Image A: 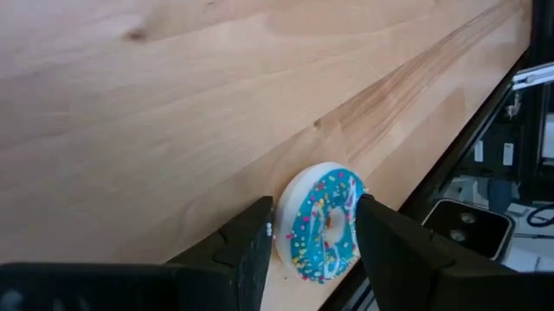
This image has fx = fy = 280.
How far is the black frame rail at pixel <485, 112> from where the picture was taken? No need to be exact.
0.30m
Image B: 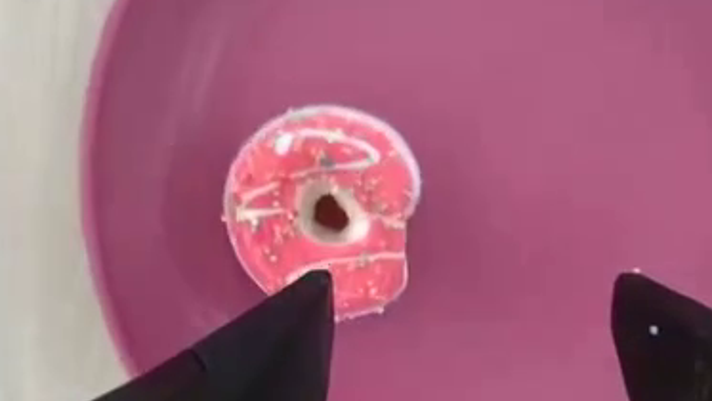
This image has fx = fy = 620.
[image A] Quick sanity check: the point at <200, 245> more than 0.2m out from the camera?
no
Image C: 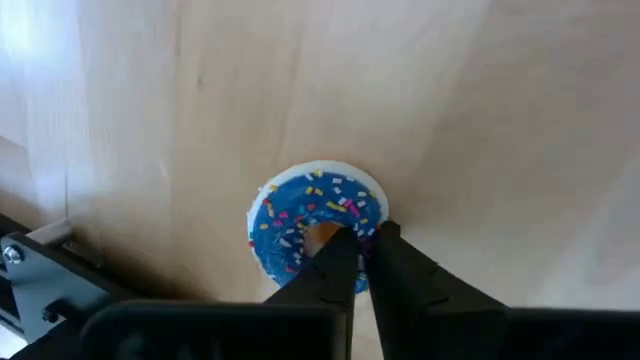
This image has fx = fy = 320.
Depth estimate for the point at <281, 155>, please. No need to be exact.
0.11m
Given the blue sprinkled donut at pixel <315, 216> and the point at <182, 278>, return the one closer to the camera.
the blue sprinkled donut at pixel <315, 216>
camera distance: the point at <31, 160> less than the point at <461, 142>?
no
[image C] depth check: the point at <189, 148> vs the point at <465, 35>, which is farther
the point at <189, 148>
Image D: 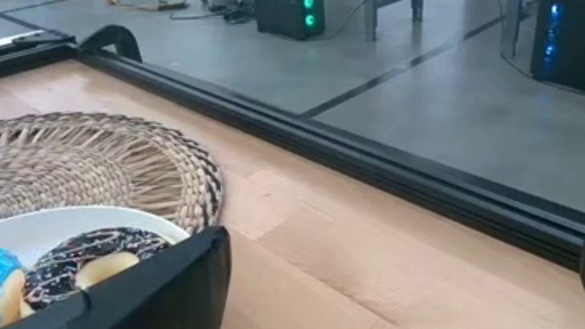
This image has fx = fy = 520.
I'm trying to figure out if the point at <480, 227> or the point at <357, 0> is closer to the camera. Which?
the point at <480, 227>
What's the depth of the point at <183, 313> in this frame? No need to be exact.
0.09m
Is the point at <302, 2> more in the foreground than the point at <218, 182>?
no
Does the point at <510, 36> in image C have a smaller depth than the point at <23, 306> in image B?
yes
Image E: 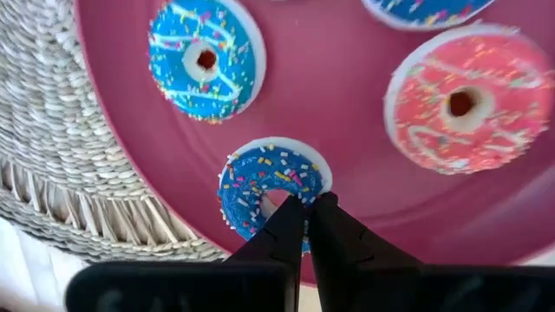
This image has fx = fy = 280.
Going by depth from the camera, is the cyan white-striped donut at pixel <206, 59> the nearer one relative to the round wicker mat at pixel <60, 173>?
yes
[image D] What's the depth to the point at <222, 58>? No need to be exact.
3.31m
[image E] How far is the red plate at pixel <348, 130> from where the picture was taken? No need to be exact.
0.11m
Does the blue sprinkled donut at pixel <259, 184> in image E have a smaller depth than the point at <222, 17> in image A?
no
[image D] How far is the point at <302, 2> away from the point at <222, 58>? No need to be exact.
0.65m
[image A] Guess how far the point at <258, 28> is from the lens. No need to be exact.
0.09m
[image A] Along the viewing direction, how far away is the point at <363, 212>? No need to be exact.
0.09m
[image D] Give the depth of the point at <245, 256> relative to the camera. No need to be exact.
0.35m
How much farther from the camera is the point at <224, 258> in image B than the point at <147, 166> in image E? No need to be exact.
0.03m
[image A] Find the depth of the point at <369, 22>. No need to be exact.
0.13m
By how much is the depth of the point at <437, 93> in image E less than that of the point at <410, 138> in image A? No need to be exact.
0.10m
